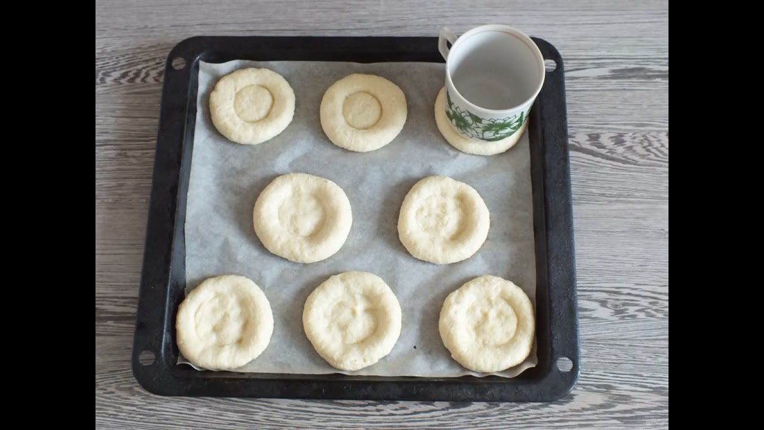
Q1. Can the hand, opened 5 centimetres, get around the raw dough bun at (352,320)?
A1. No.

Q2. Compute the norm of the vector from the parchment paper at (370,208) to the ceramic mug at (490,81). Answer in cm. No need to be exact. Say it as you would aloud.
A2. Seventeen centimetres.

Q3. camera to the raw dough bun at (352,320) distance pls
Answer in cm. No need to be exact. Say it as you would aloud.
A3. Eighty-six centimetres.

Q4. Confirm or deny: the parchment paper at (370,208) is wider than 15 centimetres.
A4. Yes.

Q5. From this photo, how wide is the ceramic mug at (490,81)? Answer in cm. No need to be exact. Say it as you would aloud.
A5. Nine centimetres.

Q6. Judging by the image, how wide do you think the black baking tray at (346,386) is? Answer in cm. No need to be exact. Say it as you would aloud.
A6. Forty-one centimetres.

